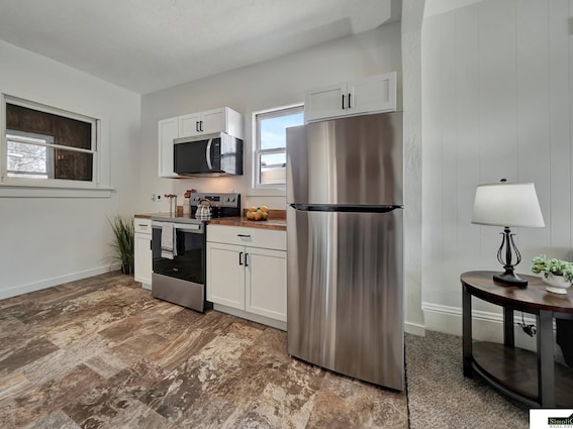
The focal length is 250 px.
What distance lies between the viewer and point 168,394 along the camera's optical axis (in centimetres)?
144

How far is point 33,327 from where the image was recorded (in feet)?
6.94

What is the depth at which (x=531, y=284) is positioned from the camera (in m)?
1.47

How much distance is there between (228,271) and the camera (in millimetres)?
2326

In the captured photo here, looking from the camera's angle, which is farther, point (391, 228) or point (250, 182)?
point (250, 182)

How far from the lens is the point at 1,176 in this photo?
2.64 meters

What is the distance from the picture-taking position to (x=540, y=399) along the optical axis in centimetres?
121

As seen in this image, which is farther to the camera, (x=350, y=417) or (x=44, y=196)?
(x=44, y=196)

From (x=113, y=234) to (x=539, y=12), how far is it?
5105 millimetres

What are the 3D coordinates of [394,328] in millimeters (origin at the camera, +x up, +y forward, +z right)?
(-658, 1456, 621)

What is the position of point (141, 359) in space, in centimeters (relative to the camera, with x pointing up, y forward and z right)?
(-102, 173, -102)

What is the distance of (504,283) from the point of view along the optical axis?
1451mm

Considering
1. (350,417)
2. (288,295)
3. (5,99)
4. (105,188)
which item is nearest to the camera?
(350,417)

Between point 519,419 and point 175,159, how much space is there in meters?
3.61

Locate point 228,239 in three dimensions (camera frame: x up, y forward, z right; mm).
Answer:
(-235, 2318, -540)

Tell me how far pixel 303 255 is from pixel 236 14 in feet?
7.22

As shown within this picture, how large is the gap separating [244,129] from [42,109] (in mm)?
2439

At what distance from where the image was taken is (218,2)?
207 cm

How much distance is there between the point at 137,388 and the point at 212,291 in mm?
1000

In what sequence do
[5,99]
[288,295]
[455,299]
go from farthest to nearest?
1. [5,99]
2. [455,299]
3. [288,295]

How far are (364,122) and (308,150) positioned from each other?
1.22 ft

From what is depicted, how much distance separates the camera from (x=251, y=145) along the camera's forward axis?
9.98 feet
